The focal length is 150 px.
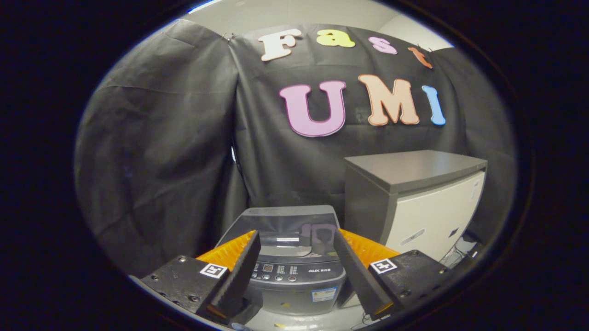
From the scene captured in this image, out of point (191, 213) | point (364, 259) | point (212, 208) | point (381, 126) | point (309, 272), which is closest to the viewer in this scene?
point (364, 259)

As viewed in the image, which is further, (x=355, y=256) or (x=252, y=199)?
(x=252, y=199)

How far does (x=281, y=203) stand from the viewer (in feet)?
2.224

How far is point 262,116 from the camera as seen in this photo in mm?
605

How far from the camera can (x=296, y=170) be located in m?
0.636

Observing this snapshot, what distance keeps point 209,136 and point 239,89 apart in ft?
1.024

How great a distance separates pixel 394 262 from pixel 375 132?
0.606m

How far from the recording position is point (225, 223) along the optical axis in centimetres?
49.7

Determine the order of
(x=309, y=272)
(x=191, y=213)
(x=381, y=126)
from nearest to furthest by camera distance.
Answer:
(x=309, y=272)
(x=191, y=213)
(x=381, y=126)

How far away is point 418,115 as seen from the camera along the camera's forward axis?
1.636 feet

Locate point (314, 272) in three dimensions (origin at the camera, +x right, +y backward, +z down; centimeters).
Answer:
(3.4, -26.4, 25.9)

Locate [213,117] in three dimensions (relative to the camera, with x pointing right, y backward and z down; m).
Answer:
(-0.298, -0.437, -0.218)

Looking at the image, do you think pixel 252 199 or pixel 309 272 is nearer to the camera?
pixel 309 272

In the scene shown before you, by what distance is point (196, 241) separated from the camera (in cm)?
32.7

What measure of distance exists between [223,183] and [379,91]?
788 millimetres

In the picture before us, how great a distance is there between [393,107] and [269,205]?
760 mm

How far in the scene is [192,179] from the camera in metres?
0.367

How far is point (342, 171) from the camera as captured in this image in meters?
0.608

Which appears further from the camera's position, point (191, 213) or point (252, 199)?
point (252, 199)

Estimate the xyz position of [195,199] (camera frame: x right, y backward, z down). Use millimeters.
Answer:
(-310, -368, 97)

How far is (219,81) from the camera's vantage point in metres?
0.443

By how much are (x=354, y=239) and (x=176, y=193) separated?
0.422m

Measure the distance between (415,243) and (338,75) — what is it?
729mm
